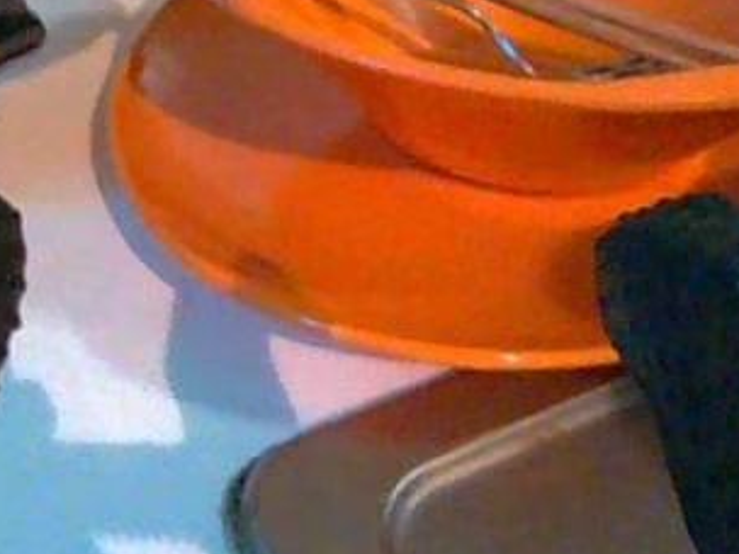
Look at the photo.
> Not the pixel distance, the real one: how far is the surface at (x=93, y=377) from the surface at (x=113, y=32), in mm?
179 millimeters
> Tell me: the plate @ (x=455, y=266) or the surface at (x=407, y=8), which is nearer the camera?
the plate @ (x=455, y=266)
> Range to the metal fork @ (x=455, y=25), in mm?
291 millimeters
> I wonder if the surface at (x=465, y=3) is further away from the camera than the surface at (x=54, y=83).
no
